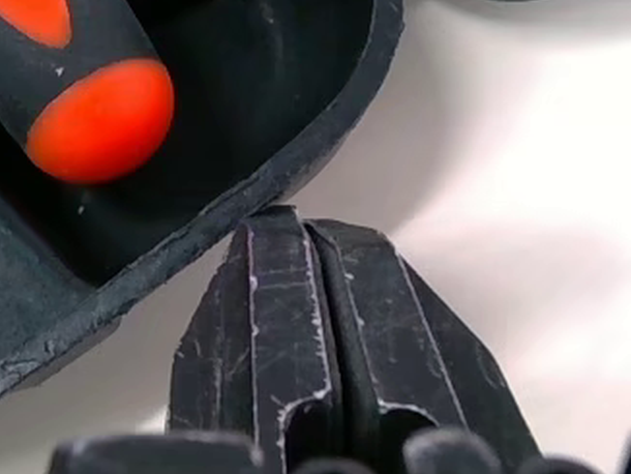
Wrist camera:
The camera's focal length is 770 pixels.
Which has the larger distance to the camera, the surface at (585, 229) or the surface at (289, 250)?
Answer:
surface at (585, 229)
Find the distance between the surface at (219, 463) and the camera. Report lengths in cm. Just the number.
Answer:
5.3
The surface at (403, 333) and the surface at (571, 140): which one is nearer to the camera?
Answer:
surface at (403, 333)
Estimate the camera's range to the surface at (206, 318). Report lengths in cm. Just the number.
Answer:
7.7
